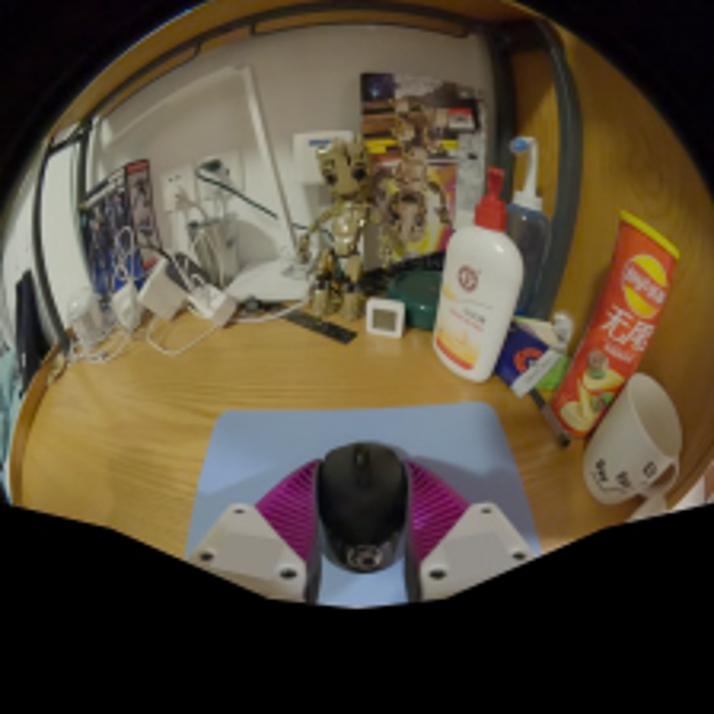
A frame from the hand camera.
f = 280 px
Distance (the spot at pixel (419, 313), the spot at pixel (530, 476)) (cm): 22.1
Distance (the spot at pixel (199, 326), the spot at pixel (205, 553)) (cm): 36.9
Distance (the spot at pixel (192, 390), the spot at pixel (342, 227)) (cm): 27.1
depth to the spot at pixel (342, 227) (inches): 13.3
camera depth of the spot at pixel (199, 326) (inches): 14.3
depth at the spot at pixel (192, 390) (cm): 26.9
